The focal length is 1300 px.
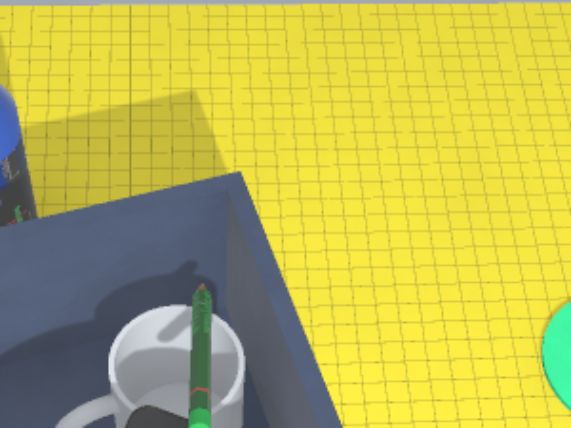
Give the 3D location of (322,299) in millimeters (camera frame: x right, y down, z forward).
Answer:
(23, 52, 793)

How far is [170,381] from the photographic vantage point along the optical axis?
74.3 centimetres

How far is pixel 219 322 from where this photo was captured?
0.678 metres

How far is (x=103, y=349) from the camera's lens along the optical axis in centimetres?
76.2

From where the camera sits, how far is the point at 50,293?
0.711 metres

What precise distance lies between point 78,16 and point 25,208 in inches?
7.90

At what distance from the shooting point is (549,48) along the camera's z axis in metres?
0.926

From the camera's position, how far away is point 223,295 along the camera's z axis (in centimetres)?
77.2

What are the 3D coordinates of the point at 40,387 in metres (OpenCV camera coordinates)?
(-0.140, 0.099, 0.746)

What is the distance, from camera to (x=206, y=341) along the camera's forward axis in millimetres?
641

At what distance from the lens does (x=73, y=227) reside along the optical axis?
670 mm
